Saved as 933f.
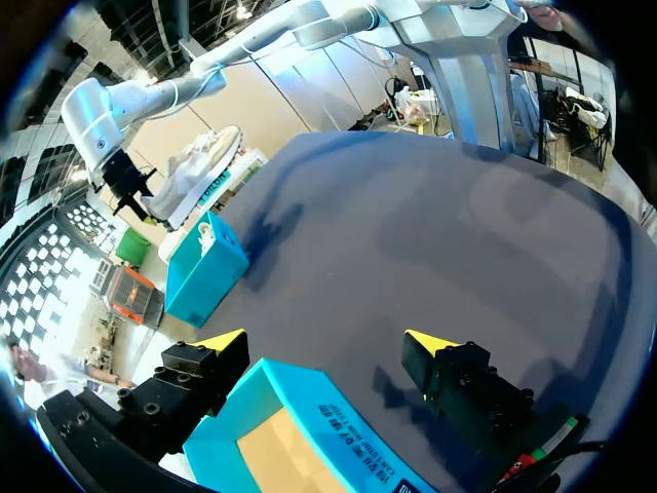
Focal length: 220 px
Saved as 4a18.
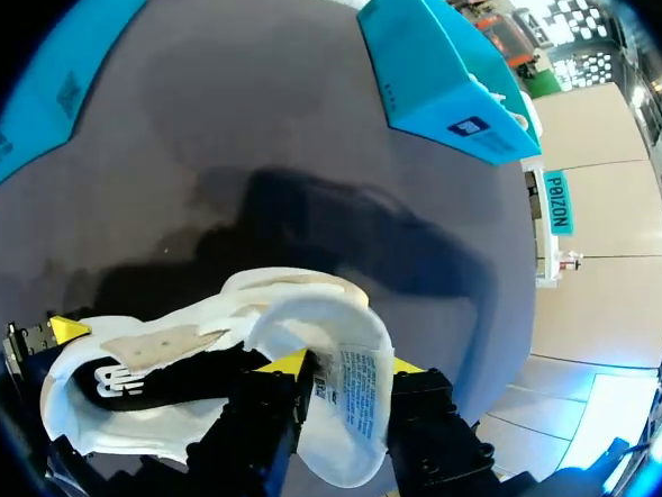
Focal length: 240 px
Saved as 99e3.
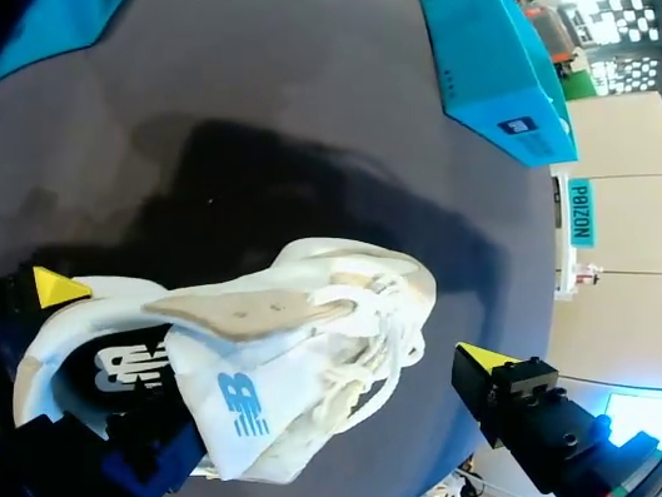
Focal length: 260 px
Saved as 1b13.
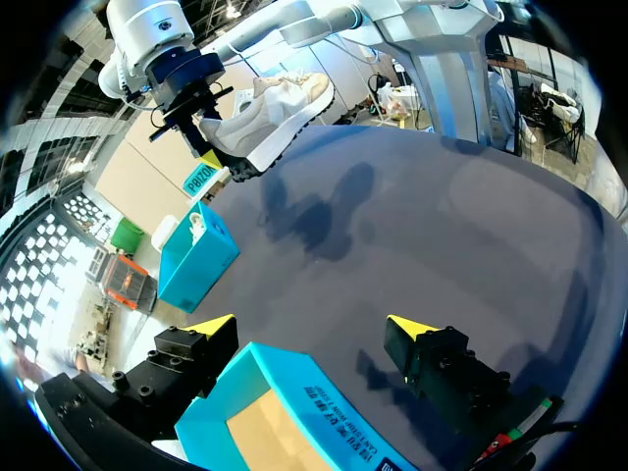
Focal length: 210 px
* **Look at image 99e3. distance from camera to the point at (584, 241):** 39.0 inches
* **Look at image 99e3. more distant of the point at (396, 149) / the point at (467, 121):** the point at (467, 121)
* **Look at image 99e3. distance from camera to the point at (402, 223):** 10.0 inches
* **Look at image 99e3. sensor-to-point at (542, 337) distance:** 22.7 inches
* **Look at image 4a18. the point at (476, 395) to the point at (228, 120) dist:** 25.6 inches
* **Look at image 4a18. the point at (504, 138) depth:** 11.7 inches
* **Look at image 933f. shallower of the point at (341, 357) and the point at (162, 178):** the point at (341, 357)
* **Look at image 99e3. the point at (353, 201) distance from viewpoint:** 8.9 inches
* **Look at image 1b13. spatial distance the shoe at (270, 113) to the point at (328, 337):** 14.7 inches
